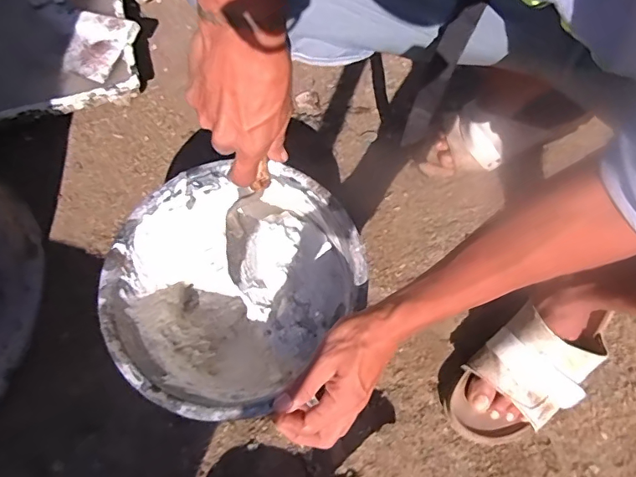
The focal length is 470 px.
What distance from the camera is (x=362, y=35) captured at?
0.489 m

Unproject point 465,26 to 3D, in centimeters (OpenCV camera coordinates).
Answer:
(13.6, -19.6, 42.0)

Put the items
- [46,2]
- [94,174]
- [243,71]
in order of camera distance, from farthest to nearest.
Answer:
[46,2] > [94,174] > [243,71]

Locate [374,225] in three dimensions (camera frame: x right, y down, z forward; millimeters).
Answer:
(82, -19, 664)

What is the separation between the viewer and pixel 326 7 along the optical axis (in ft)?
1.538

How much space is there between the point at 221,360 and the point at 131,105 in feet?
1.495

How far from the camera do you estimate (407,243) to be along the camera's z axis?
2.122ft

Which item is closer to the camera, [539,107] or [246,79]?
[246,79]

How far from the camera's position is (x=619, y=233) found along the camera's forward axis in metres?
0.296

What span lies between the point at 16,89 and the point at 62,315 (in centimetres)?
36.4

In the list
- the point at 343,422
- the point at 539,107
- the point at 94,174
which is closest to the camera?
the point at 343,422

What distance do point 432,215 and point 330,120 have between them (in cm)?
23.2

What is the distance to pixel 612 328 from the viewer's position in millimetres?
571

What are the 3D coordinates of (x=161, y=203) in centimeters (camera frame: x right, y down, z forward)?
(-16.9, -3.8, 52.2)

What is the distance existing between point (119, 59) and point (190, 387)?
53.5 cm

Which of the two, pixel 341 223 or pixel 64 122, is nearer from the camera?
pixel 341 223

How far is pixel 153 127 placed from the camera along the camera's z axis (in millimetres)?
774

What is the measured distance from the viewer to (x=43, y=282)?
0.671 m

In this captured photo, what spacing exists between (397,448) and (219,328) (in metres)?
0.258

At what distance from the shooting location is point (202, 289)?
597 mm

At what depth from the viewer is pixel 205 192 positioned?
1.800 feet

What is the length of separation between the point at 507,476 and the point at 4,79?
89.7 cm
